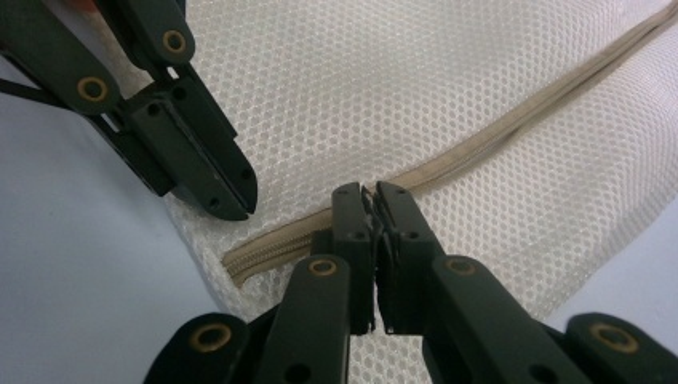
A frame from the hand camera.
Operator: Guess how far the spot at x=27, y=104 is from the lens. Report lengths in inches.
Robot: 4.1
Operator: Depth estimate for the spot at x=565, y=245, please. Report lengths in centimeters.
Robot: 13.8
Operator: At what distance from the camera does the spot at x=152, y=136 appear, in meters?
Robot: 0.078
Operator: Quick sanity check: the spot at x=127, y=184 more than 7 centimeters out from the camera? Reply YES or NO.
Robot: YES
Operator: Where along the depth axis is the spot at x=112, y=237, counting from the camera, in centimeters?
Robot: 10.2
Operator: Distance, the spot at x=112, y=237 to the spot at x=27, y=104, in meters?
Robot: 0.049
